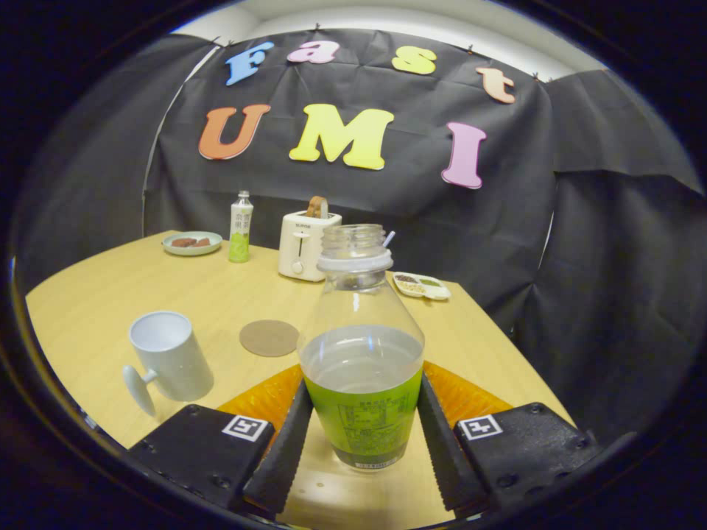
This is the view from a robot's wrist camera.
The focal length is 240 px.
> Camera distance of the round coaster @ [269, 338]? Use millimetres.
Maybe 321 millimetres.
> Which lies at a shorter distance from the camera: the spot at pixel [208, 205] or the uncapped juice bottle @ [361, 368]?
Pretty sure it's the uncapped juice bottle @ [361, 368].
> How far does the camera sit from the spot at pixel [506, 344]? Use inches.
14.6 inches or so.
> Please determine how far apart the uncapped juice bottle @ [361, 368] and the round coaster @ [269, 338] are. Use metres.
0.272 metres or so.
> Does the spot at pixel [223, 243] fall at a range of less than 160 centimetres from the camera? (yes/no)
Yes
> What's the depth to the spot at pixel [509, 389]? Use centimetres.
It's roughly 24.2 centimetres from the lens.
